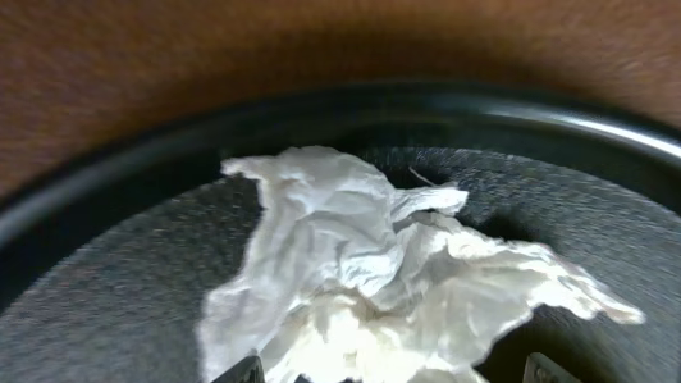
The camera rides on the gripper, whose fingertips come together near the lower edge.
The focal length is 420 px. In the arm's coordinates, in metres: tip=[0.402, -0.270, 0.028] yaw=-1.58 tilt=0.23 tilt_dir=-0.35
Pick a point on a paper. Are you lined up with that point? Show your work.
Paper: pixel (375, 296)
Where the gripper would land: (391, 350)
Offset right in the picture ≈ -0.004 m
Offset up in the picture ≈ 0.013 m
Picture right, in the arm's axes = (cos(yaw), sin(yaw)) = (cos(-1.58), sin(-1.58)) = (-0.009, -1.000)
Picture up, in the arm's axes = (-sin(yaw), cos(yaw)) = (1.000, -0.009)
Move = offset right · picture right + offset up · picture up = -0.004 · (-0.009, -1.000) + 0.013 · (1.000, -0.009) = (0.013, 0.004) m
Target = tip + move = (0.402, -0.270) + (0.013, 0.004) = (0.415, -0.266) m
Length of the move = √(0.013² + 0.004²) = 0.014 m
Lined up (within 0.02 m)? 0.014 < 0.02, so yes
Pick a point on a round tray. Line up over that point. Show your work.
Round tray: pixel (117, 238)
Where the gripper would land: (391, 350)
Offset right in the picture ≈ -0.074 m
Offset up in the picture ≈ 0.026 m
Picture right, in the arm's axes = (cos(yaw), sin(yaw)) = (cos(-1.58), sin(-1.58)) = (-0.009, -1.000)
Picture up, in the arm's axes = (-sin(yaw), cos(yaw)) = (1.000, -0.009)
Move = offset right · picture right + offset up · picture up = -0.074 · (-0.009, -1.000) + 0.026 · (1.000, -0.009) = (0.027, 0.074) m
Target = tip + move = (0.402, -0.270) + (0.027, 0.074) = (0.429, -0.196) m
Length of the move = √(0.027² + 0.074²) = 0.079 m
Lined up before moving (within 0.02 m)? 0.079 ≥ 0.02, so no
